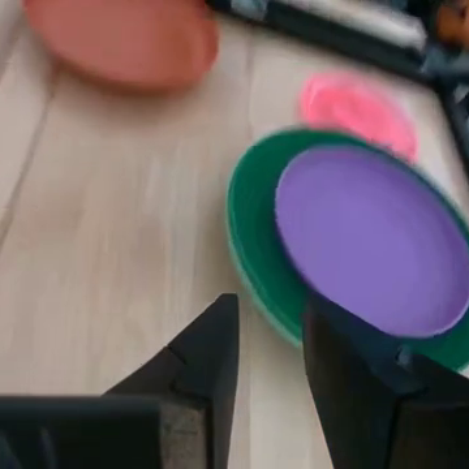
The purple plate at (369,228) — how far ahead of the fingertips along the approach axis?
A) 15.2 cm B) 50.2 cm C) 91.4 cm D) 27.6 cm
D
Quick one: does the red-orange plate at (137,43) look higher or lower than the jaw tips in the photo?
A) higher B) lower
A
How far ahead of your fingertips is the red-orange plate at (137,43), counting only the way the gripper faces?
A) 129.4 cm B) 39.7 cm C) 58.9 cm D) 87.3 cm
B
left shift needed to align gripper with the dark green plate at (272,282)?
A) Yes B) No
B
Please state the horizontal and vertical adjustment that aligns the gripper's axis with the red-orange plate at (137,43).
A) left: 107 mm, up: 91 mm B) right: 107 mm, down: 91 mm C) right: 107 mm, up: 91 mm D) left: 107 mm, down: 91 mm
A
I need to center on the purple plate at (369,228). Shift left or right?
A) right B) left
A
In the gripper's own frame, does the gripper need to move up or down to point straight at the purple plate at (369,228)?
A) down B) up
A
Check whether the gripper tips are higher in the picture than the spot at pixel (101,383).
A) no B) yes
B
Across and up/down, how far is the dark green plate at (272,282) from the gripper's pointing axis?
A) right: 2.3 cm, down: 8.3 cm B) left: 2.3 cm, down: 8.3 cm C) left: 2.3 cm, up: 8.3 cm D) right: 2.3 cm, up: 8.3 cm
A
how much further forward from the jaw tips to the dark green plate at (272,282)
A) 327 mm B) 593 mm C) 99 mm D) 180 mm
D
